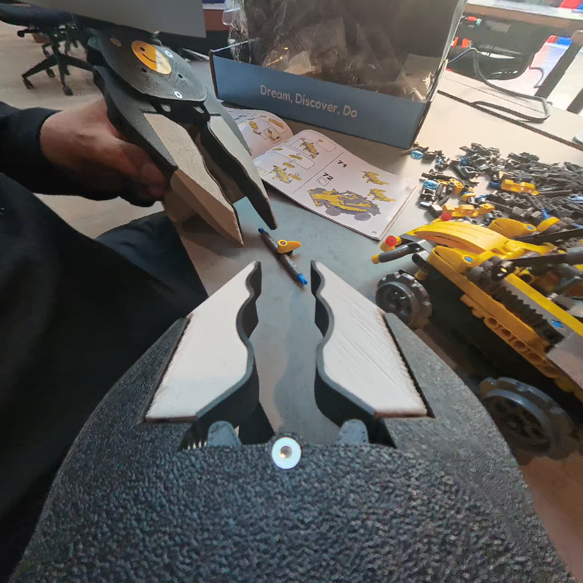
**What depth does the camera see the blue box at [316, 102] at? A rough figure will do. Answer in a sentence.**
The distance from the camera to the blue box at [316, 102] is 36 cm.

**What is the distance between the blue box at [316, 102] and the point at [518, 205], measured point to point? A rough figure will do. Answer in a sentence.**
The distance from the blue box at [316, 102] to the point at [518, 205] is 28 cm.

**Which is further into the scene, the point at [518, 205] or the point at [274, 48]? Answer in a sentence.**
Depth comparison of the point at [518, 205] and the point at [274, 48]: the farther is the point at [274, 48].

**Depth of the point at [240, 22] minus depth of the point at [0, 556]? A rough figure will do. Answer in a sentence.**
The point at [240, 22] is farther from the camera than the point at [0, 556] by 23 cm.

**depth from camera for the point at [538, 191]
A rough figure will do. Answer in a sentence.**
From the viewpoint of this photo, the point at [538, 191] is 30 cm away.

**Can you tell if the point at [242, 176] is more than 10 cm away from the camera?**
Yes

